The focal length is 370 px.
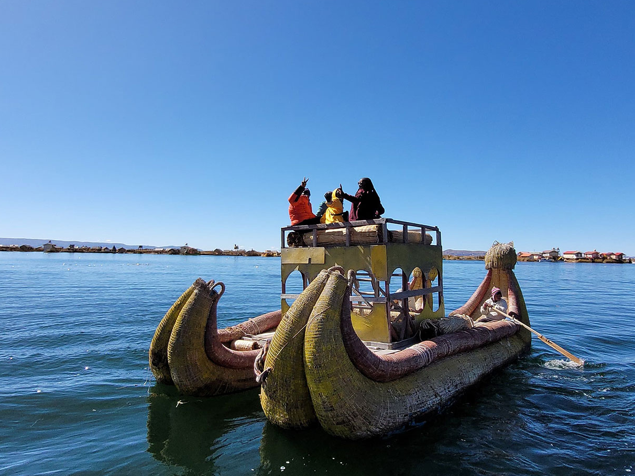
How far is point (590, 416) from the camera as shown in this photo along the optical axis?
865 cm

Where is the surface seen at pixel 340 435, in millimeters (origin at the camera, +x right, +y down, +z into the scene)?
(405, 3392, 6389)

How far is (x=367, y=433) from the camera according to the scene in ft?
21.1

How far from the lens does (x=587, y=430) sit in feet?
26.0

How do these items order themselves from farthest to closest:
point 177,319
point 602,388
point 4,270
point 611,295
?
point 4,270 > point 611,295 > point 602,388 > point 177,319

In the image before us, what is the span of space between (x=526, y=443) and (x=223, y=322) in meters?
16.2

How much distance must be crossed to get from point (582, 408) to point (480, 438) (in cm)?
376

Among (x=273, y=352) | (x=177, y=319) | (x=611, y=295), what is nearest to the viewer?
(x=273, y=352)

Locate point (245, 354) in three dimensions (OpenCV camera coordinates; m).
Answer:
(-1.74, 2.87, 9.20)

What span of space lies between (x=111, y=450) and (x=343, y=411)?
14.8 ft

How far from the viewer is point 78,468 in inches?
258

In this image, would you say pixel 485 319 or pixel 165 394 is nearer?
pixel 165 394

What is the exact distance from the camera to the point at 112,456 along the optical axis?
6926 millimetres

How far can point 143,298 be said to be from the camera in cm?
3082

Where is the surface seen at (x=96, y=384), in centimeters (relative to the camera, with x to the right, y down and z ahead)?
(-621, 413, 1085)

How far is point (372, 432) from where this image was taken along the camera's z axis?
21.1 feet

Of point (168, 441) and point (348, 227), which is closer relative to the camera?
point (168, 441)

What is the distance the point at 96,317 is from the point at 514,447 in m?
21.9

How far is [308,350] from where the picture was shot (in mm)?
6101

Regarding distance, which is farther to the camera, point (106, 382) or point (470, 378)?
point (106, 382)

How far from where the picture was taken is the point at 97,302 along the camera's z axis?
1088 inches

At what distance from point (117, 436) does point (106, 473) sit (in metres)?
1.44

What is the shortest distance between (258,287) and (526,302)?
27.1 m
